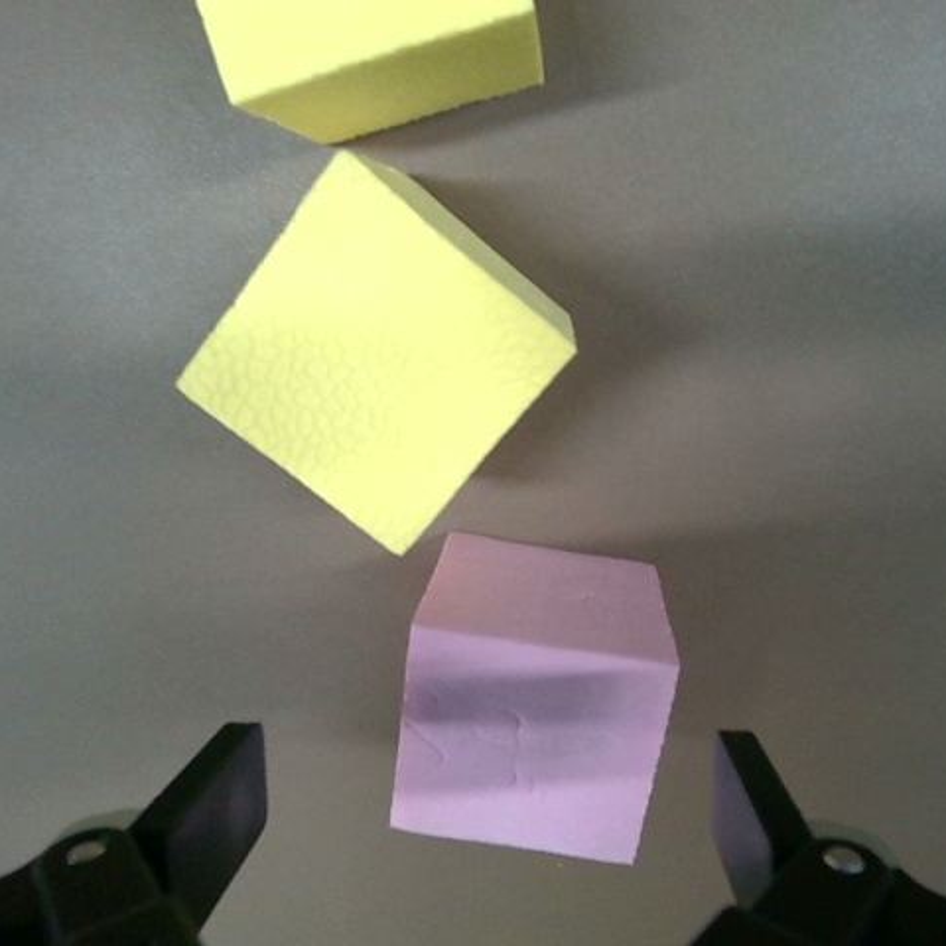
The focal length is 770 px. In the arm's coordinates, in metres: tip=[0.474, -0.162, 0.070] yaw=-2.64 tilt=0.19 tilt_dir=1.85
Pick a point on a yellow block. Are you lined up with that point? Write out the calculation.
Yellow block: pixel (385, 345)
Going straight down, the gripper lands at: (498, 721)
Offset right in the image ≈ -0.019 m
Offset up in the image ≈ 0.089 m
Image right, in the arm's axes = (cos(yaw), sin(yaw)) = (cos(-2.64), sin(-2.64)) = (-0.877, -0.481)
Image up, in the arm's axes = (-sin(yaw), cos(yaw)) = (0.481, -0.877)
Move = offset right × image right + offset up × image up = -0.019 × (-0.877, -0.481) + 0.089 × (0.481, -0.877) = (0.059, -0.069) m
Goal = tip + move = (0.474, -0.162) + (0.059, -0.069) = (0.533, -0.231) m
Distance to move = √(0.059² + (-0.069)²) = 0.091 m
Lined up (within 0.02 m)? 0.091 ≥ 0.02, so no
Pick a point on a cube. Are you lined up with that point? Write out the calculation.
Cube: pixel (542, 665)
Going straight down, the gripper lands at: (498, 721)
Offset right in the image ≈ 0.010 m
Offset up in the image ≈ 0.015 m
Image right, in the arm's axes = (cos(yaw), sin(yaw)) = (cos(-2.64), sin(-2.64)) = (-0.877, -0.481)
Image up, in the arm's axes = (-sin(yaw), cos(yaw)) = (0.481, -0.877)
Move = offset right × image right + offset up × image up = 0.010 × (-0.877, -0.481) + 0.015 × (0.481, -0.877) = (-0.002, -0.018) m
Goal = tip + move = (0.474, -0.162) + (-0.002, -0.018) = (0.472, -0.180) m
Distance to move = √((-0.002)² + (-0.018)²) = 0.018 m
Lined up (within 0.02 m)? 0.018 < 0.02, so yes
